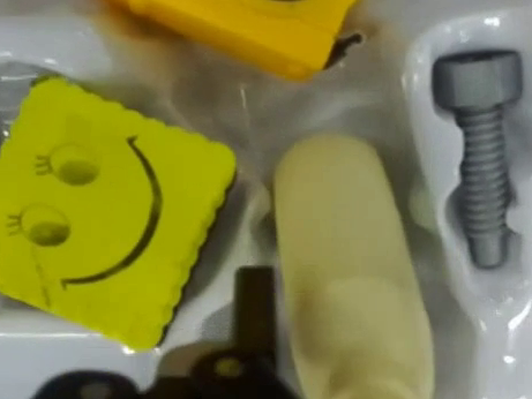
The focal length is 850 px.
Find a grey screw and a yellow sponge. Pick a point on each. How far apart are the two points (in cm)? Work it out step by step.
Grey screw: at (478, 75), depth ≈ 19.2 cm
Yellow sponge: at (88, 223), depth ≈ 18.7 cm
Gap across the image ≈ 9.4 cm
Depth gap = 19.2 − 18.7 = 0.5 cm
Straight-line distance = √(gap across the image² + depth gap²) = √(9.4² + 0.5²) = 9.4 cm
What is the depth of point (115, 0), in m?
0.198
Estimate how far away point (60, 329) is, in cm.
20.9
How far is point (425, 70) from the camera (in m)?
0.195
